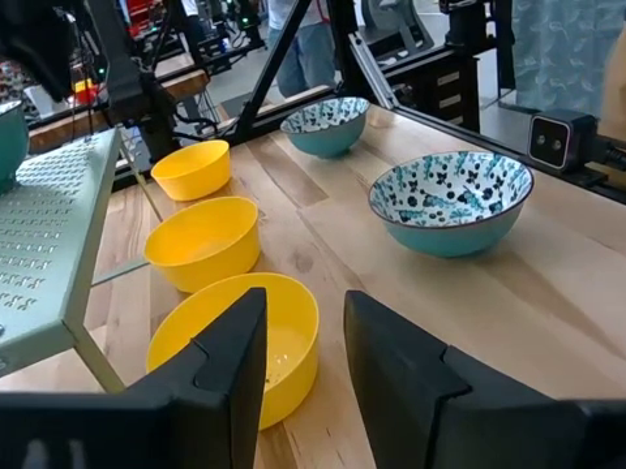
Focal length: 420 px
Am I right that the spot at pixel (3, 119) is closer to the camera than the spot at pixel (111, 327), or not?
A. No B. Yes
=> B.
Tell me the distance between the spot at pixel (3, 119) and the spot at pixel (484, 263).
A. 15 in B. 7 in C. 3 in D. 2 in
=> A.
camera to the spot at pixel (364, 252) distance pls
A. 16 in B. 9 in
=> A.
